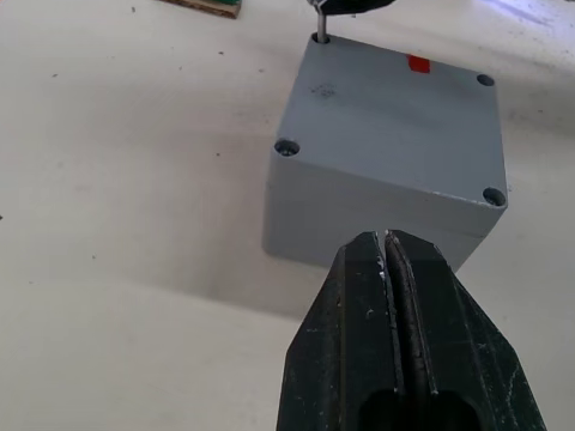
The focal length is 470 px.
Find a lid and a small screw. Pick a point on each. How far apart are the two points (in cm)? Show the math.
Lid: at (398, 126), depth ≈ 16.1 cm
Small screw: at (324, 28), depth ≈ 18.3 cm
Offset in the image plane ≈ 5.0 cm
Depth offset = 18.3 − 16.1 = 2.2 cm
Distance = √(offset in the image plane² + depth offset²) = √(5.0² + 2.2²) = 5.5 cm
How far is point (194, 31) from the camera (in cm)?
26.4
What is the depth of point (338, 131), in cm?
15.5
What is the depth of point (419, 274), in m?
0.075
